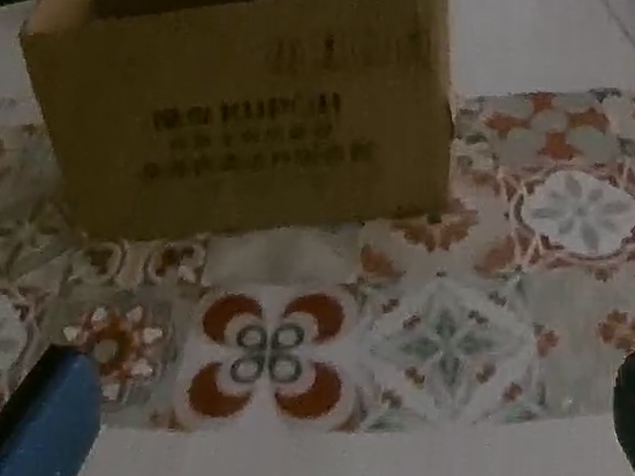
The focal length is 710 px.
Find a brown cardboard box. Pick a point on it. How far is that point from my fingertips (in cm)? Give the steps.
Where the fingertips would meet: at (364, 344), depth ≈ 12.9 cm
Brown cardboard box: at (221, 75), depth ≈ 35.8 cm
Ahead = object depth - fingertip depth = 35.8 - 12.9 = 22.9 cm
Right of the fingertips ≈ -7.1 cm
Down from the fingertips ≈ -7.4 cm
Straight-line distance = sqrt(ahead^2 + right^2 + down^2) = sqrt(22.9^2 + (-7.1)^2 + (-7.4)^2) = 25.1 cm
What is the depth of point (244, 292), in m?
0.384
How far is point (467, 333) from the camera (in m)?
0.349
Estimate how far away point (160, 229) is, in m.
0.418
